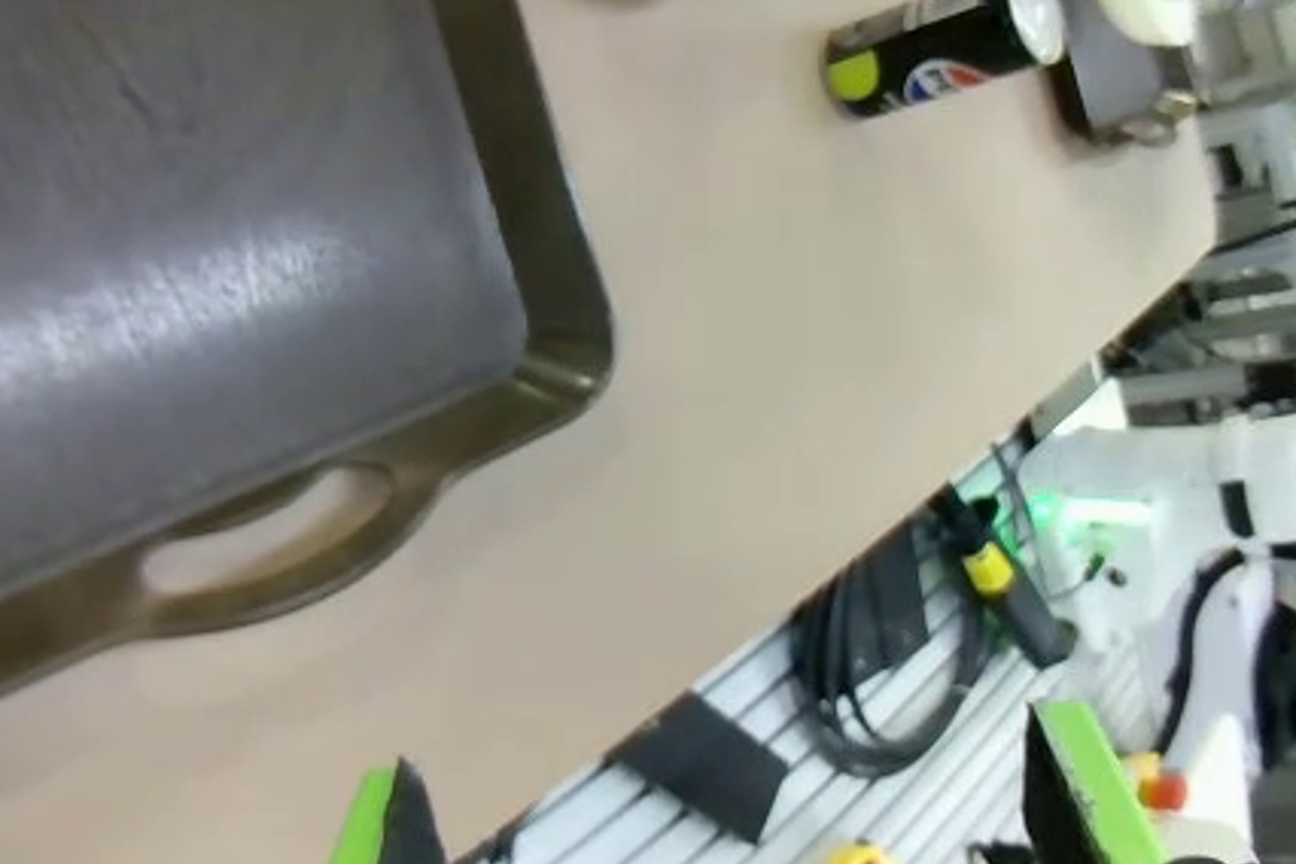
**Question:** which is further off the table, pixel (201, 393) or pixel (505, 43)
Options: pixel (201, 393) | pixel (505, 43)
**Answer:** pixel (505, 43)

